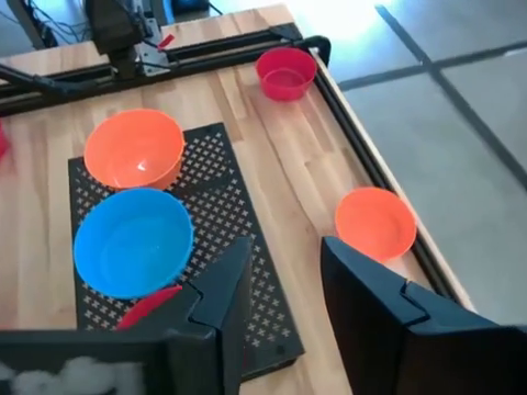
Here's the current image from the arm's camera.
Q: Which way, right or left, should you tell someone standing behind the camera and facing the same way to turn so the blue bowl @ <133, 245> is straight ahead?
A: left
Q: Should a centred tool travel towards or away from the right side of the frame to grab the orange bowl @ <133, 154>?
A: away from
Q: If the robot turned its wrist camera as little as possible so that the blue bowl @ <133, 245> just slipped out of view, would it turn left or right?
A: right
